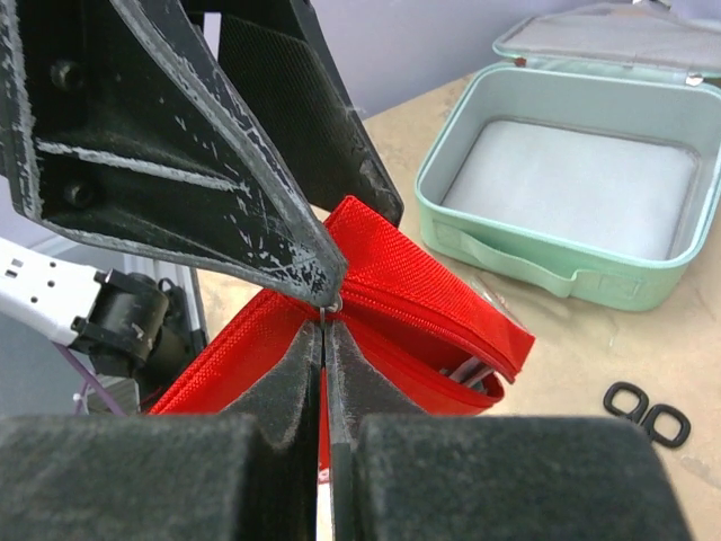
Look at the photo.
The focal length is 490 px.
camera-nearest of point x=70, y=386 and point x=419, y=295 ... point x=419, y=295
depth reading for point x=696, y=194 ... 49.3 centimeters
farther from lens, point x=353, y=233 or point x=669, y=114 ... point x=669, y=114
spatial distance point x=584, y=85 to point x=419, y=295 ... 49.2 centimeters
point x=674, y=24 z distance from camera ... 62.8 centimeters
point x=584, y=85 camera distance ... 54.3 centimeters
